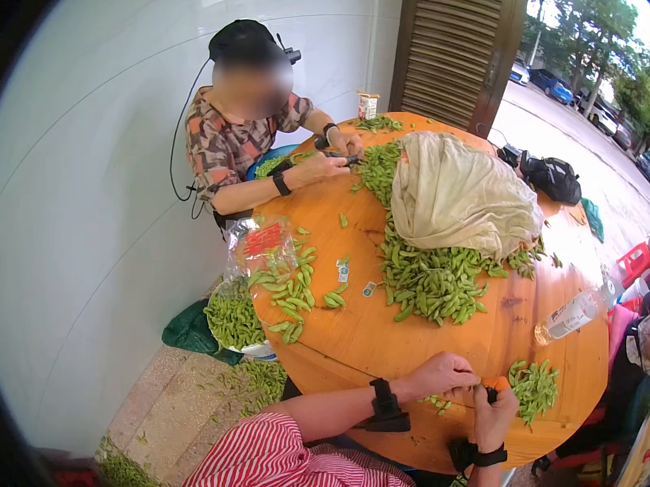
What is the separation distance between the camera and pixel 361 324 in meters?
0.43

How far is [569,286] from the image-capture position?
0.43 metres

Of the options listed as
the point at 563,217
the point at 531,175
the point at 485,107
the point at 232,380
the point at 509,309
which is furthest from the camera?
the point at 485,107

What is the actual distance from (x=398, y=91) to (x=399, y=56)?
1.136 ft

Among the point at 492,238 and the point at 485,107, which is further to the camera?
the point at 485,107

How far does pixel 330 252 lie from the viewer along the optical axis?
523 millimetres

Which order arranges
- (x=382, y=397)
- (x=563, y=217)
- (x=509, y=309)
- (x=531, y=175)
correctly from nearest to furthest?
(x=382, y=397) → (x=509, y=309) → (x=563, y=217) → (x=531, y=175)

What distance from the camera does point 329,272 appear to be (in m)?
0.49

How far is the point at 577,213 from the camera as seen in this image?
59.2 cm

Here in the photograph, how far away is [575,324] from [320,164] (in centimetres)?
64.4

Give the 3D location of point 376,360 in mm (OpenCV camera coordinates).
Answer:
(85, 204, 394)

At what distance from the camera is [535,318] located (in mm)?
399

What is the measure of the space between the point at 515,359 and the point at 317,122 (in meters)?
0.90

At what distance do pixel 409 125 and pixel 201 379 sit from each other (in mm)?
1443

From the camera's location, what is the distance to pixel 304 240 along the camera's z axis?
54.3 cm

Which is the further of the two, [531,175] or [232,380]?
[232,380]

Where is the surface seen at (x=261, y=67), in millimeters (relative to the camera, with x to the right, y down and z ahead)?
(-185, -470, 533)

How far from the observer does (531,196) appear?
18.69 inches

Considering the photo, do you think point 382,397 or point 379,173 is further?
point 379,173

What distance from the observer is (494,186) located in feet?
1.43

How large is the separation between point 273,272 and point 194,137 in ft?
1.47

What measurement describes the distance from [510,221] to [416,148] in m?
0.29

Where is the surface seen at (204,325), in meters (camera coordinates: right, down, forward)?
(-0.544, 0.361, 0.980)
